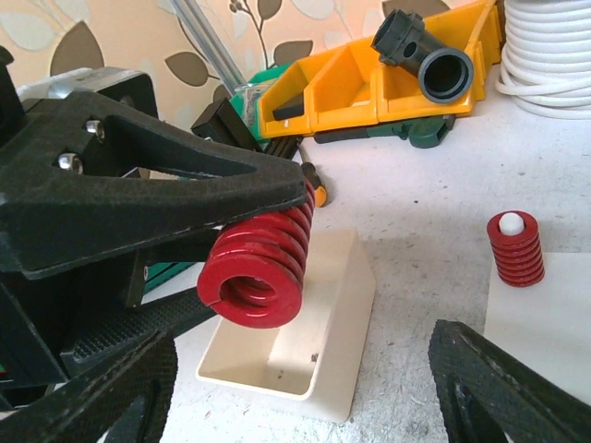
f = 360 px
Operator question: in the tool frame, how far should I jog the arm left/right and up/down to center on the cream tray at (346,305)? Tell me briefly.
You'd move 3.7 centimeters right and 10.8 centimeters down.
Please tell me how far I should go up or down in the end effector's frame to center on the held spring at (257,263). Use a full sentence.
The vertical component of the held spring at (257,263)'s offset from the gripper axis, in the wrist image, is 2.1 centimeters up.
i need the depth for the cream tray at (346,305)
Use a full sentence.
The picture puts the cream tray at (346,305) at a depth of 27.3 centimeters.
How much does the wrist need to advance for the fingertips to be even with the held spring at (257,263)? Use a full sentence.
The forward offset of the held spring at (257,263) from the gripper's fingertips along the gripper's axis is 0.7 centimeters.
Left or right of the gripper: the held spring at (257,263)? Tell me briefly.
The held spring at (257,263) lies to the gripper's left.
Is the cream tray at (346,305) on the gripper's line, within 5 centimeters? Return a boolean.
false
